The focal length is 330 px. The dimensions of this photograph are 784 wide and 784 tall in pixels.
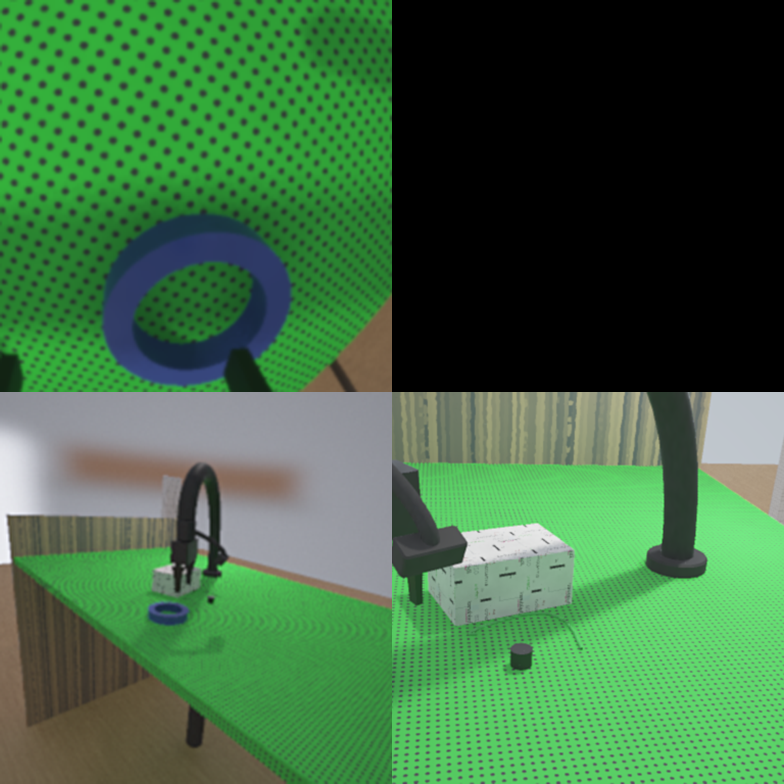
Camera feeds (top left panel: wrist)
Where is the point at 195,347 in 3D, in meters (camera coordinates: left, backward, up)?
(-0.003, -0.198, -0.097)

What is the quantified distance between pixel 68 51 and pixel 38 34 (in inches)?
0.66

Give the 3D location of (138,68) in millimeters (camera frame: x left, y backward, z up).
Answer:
(24, -143, 59)

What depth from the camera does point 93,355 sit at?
0.188 m

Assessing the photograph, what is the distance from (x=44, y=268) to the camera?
6.34 inches

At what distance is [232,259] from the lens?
0.158 meters

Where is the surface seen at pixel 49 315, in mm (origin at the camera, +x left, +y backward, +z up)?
(85, -171, -71)

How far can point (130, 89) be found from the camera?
0.476 ft

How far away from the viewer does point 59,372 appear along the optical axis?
18.7 cm

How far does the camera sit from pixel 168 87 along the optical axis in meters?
0.149

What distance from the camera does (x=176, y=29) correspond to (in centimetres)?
14.2

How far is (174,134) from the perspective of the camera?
157 mm

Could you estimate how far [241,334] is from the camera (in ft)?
0.628
